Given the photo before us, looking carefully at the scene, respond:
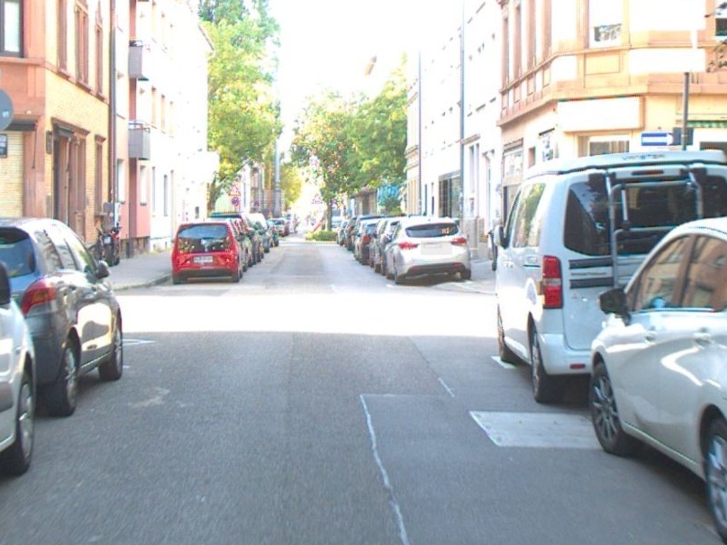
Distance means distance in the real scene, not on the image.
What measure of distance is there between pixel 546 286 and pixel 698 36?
2085 cm

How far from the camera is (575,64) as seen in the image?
108 ft

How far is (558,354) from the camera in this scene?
38.5 feet

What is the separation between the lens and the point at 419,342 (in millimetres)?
17254

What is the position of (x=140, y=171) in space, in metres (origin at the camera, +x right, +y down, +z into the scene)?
(-8.09, -3.48, 52.55)

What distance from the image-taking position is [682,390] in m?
7.88

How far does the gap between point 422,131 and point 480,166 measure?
23471 millimetres

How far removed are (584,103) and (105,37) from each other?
57.1 ft

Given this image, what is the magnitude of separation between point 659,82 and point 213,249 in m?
11.2

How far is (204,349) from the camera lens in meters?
16.4

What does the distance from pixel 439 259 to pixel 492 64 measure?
13.4 m

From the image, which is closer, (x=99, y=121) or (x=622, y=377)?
(x=622, y=377)

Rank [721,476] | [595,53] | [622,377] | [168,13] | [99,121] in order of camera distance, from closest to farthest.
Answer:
1. [721,476]
2. [622,377]
3. [595,53]
4. [99,121]
5. [168,13]

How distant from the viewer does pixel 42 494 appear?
799 cm

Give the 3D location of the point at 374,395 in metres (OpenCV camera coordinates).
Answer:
(0.09, 0.98, 12.16)

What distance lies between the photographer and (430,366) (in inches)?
577

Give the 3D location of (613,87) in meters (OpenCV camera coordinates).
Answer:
(5.49, -3.86, 31.83)

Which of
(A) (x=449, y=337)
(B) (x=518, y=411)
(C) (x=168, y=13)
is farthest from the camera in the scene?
(C) (x=168, y=13)

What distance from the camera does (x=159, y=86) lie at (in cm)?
5990

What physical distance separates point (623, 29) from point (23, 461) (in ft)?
82.4

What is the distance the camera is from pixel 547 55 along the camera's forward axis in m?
35.4

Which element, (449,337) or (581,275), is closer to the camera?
(581,275)

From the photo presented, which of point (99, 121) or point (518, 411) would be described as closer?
point (518, 411)
